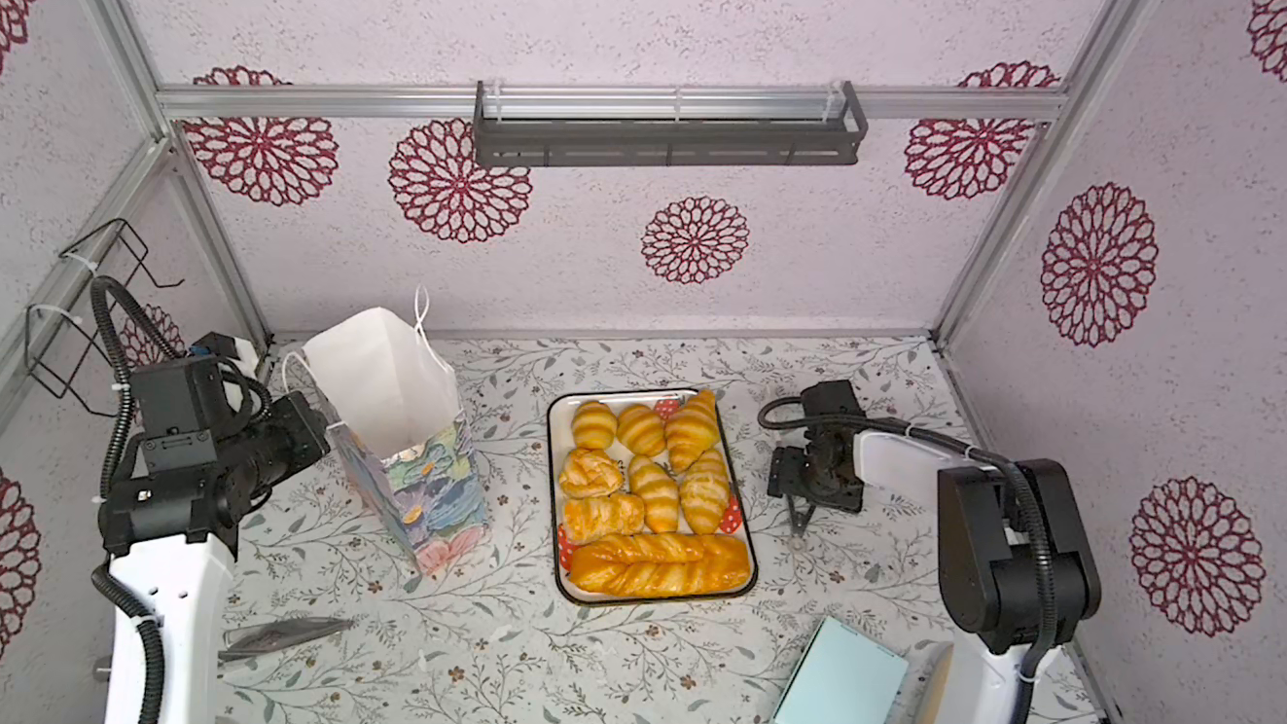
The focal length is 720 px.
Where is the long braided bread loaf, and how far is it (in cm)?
(619, 564), 92.6 cm
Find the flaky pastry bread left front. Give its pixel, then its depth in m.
(589, 516), 0.968 m
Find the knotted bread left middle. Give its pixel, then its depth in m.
(584, 472), 1.013 m
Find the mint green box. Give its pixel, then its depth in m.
(841, 682), 0.838 m
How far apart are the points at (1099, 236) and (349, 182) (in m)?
1.018
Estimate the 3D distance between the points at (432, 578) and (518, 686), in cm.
18.5
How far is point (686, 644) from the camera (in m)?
0.902
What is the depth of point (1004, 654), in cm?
56.2
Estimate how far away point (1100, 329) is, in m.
0.938
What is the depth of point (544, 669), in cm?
88.4
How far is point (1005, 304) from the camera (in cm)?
113.8
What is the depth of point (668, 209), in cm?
110.4
